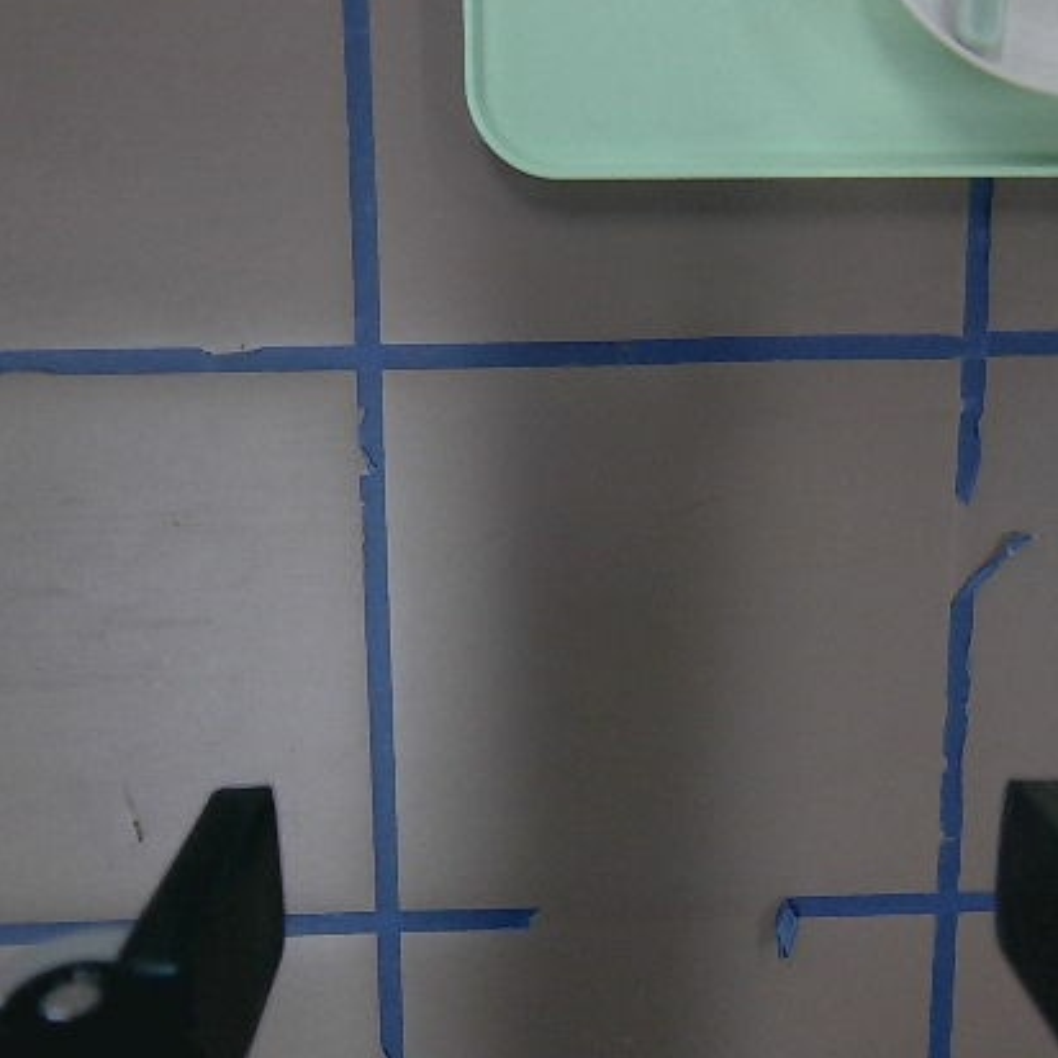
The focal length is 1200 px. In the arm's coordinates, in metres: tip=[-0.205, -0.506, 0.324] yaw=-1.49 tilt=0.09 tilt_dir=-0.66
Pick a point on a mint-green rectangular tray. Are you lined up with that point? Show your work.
Mint-green rectangular tray: pixel (738, 44)
Where the gripper would land: (551, 504)
Error right in the picture ≈ 0.073 m
Error up in the picture ≈ 0.172 m
Picture right, in the arm's axes = (cos(yaw), sin(yaw)) = (cos(-1.49), sin(-1.49)) = (0.081, -0.997)
Picture up, in the arm's axes = (-sin(yaw), cos(yaw)) = (0.997, 0.081)
Move = error right × picture right + error up × picture up = 0.073 × (0.081, -0.997) + 0.172 × (0.997, 0.081) = (0.177, -0.059) m
Goal = tip + move = (-0.205, -0.506) + (0.177, -0.059) = (-0.028, -0.565) m
Length of the move = √(0.177² + (-0.059)²) = 0.187 m
Lined up (within 0.02 m)? 0.187 ≥ 0.02, so no
